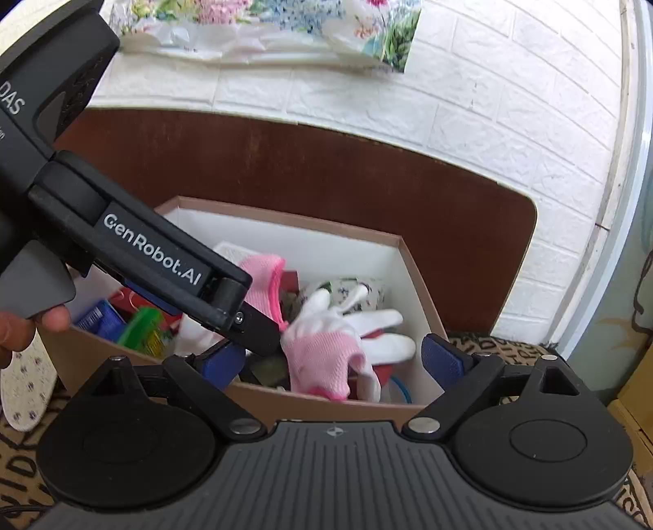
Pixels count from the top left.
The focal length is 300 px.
Measure how far the dark brown board at x=326, y=162 and point x=416, y=349 are from each other.
[A] 0.835 m [B] 0.243 m [C] 0.451 m
Answer:
B
closest to cam between point x=168, y=178 and point x=400, y=378?
[A] point x=168, y=178 [B] point x=400, y=378
Answer:
B
Of point x=461, y=164 and point x=416, y=349, which is a longer way from the camera?
[A] point x=416, y=349 [B] point x=461, y=164
Answer:
B
For point x=368, y=405 and point x=530, y=46, whose distance to the camera is larger?
[A] point x=530, y=46 [B] point x=368, y=405
Answer:
A
I'm wondering how far point x=168, y=178 is from point x=461, y=164.
[A] 0.418 m [B] 0.190 m [C] 2.020 m [D] 0.919 m
Answer:
A
How far is the dark brown board at x=326, y=162 from me, looking through this camera?
[A] 0.757 m [B] 0.362 m [C] 0.524 m
Answer:
B
Does point x=301, y=274 lie beyond 0.8 m of the camera?
[A] Yes [B] No
Answer:
B
